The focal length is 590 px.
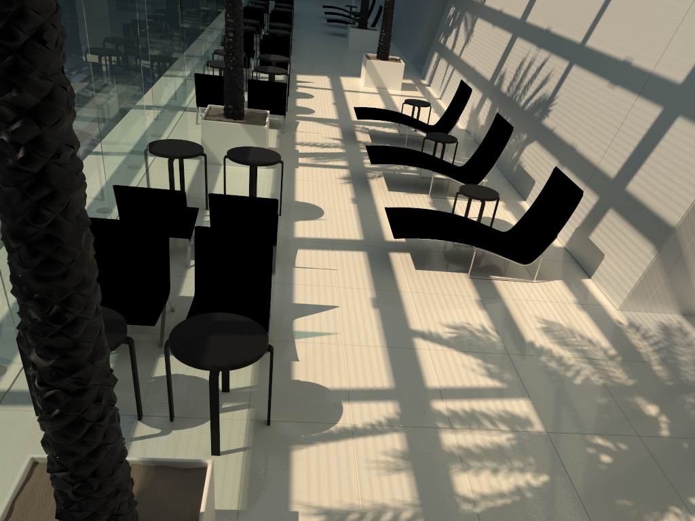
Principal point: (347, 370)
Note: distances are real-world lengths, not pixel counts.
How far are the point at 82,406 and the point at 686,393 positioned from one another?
5474 millimetres

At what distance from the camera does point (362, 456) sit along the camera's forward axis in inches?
175

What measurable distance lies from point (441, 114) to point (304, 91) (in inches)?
132

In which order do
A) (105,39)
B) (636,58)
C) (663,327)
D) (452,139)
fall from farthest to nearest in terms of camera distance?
(452,139) → (636,58) → (663,327) → (105,39)

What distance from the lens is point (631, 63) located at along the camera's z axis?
7699mm

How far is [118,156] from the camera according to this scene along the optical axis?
6647 mm

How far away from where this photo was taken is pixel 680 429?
5169 millimetres

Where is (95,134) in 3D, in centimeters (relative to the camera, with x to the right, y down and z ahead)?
(-270, -253, 634)

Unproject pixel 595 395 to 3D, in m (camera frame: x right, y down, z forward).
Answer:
(2.28, 0.23, 5.43)

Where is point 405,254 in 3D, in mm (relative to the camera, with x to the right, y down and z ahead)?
(730, -1467, 7447)

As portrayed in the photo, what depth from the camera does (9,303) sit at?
4.51 m

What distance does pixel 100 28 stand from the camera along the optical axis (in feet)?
19.4

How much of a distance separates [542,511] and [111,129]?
5.84m

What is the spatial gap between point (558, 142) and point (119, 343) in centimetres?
768

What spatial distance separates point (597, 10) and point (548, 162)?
2.25 metres

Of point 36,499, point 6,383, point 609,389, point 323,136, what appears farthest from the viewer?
point 323,136

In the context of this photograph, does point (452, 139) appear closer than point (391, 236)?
No

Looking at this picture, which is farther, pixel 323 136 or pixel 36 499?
pixel 323 136

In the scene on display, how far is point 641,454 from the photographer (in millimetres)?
4829

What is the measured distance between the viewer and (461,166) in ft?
32.4

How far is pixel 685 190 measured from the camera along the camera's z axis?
6.25 metres

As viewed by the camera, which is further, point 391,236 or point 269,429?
point 391,236

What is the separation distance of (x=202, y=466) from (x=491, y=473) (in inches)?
87.1
